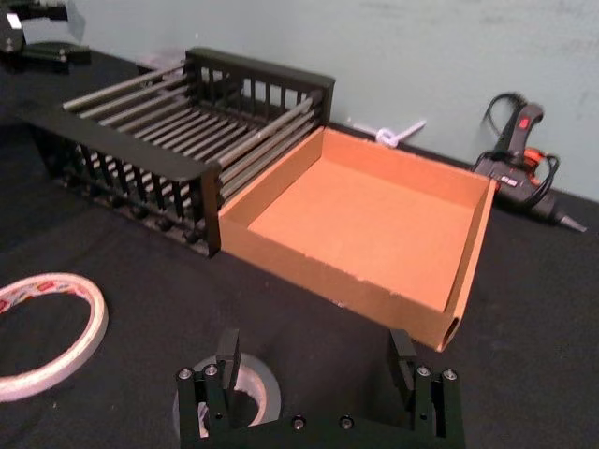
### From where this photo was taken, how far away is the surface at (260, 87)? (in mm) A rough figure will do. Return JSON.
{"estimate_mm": 587}

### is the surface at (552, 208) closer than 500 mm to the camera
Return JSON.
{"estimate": true}

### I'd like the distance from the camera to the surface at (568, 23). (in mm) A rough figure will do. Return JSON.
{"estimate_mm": 350}

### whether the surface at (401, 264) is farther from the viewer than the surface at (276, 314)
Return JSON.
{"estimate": true}

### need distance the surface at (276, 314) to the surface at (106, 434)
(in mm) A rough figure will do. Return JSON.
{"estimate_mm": 129}

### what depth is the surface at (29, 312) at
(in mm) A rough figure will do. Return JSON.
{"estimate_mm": 269}

